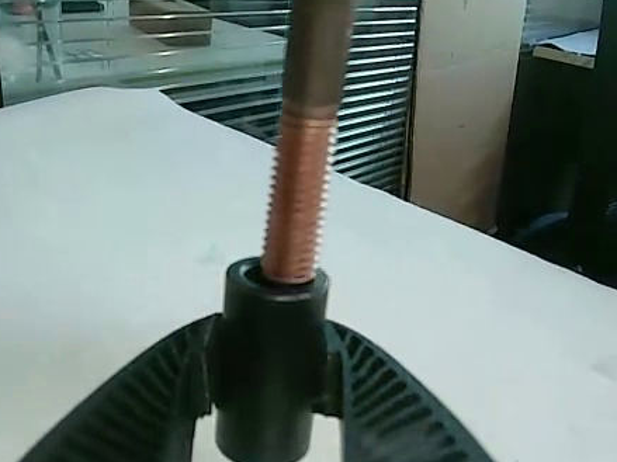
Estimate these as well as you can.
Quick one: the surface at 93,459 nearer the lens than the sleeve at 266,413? yes
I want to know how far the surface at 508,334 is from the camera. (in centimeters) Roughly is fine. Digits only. 37
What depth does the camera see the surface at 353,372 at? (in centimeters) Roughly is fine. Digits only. 12
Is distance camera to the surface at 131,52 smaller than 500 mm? no
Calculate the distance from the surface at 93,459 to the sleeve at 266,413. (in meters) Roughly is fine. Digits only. 0.04
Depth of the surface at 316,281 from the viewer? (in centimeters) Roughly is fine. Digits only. 13
